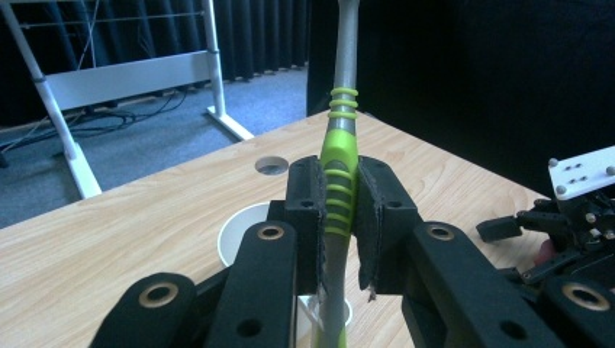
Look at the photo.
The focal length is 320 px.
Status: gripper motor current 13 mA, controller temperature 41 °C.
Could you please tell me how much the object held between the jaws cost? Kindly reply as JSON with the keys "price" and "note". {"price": null, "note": "I'm sorry, but the price can't be determined from the photo."}
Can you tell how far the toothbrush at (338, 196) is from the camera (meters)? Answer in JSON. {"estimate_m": 0.099}
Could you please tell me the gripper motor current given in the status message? The gripper motor current is 13 mA.
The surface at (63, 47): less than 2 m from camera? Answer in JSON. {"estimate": true}
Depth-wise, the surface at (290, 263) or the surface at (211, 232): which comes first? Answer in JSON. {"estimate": "surface at (290, 263)"}
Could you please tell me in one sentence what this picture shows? A black robotic gripper is holding a slim green and grey object upright above a light wooden table, with a white container behind it.
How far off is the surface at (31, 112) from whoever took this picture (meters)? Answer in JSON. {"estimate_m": 1.565}
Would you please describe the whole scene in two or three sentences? In the foreground, black gripper jaws hold a slim green and grey object over a light wood-patterned table, with a white container partly hidden behind them. Another piece of black robotic equipment with a white plate is visible on the right. In the background there are dark curtains, a blue-grey carpet with cables on it, and a white metal frame.
